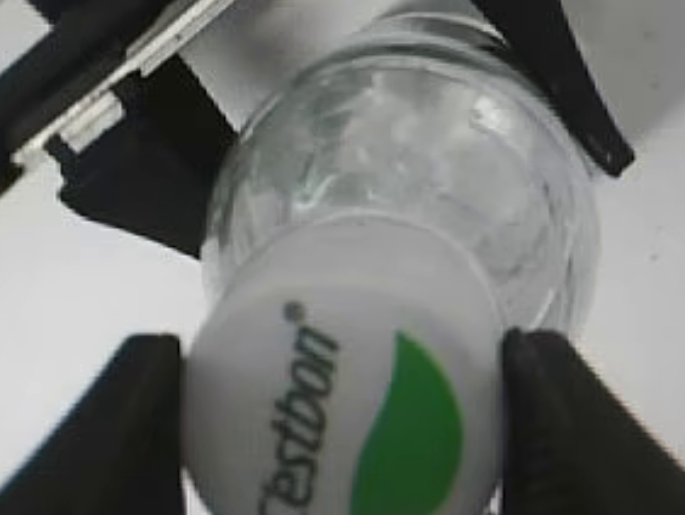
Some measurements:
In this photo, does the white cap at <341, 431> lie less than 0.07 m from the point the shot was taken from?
no
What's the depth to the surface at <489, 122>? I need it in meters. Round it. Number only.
0.15
